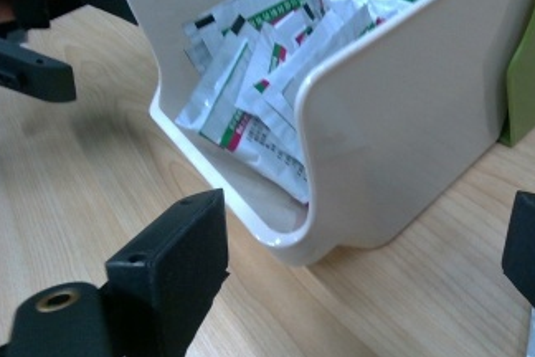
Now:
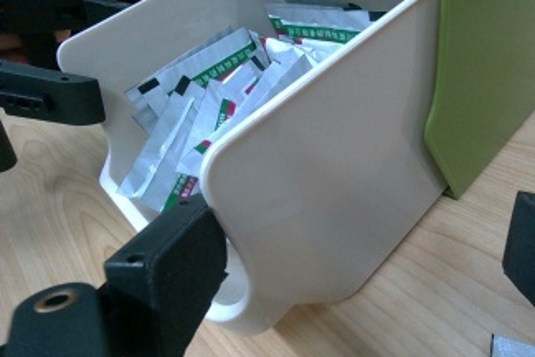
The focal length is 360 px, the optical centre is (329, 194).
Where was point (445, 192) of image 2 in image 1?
[499, 139]
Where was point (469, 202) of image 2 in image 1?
[523, 151]
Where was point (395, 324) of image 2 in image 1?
[448, 247]
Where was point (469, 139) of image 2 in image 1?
out of view
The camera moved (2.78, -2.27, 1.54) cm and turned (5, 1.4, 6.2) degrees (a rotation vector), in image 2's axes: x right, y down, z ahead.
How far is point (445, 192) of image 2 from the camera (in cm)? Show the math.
Same point in image 1: (499, 139)
Lens distortion: small
Without the rotation = (499, 139) rotated by (-5, -1.4, -6.2) degrees = (481, 154)
Parallax in y = 154 - 192 = -38 px
Pixels from centre = 154 - 194 = -40 px
Depth = (focal length × move down - pixels from centre × move ahead) / parallax = (360 × (-2.27) - (-40) × 1.54) / (-38) = (-817.2 - (-61.6)) / (-38) = -755.6 / (-38) = 19.9 cm
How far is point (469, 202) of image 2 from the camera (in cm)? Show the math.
Same point in image 1: (523, 151)
Lens distortion: small
Without the rotation = (523, 151) rotated by (-5, -1.4, -6.2) degrees = (506, 163)
Parallax in y = 163 - 202 = -39 px
Pixels from centre = 163 - 194 = -31 px
Depth = (focal length × move down - pixels from centre × move ahead) / parallax = (360 × (-2.27) - (-31) × 1.54) / (-39) = (-817.2 - (-47.74)) / (-39) = -769.46 / (-39) = 19.7 cm
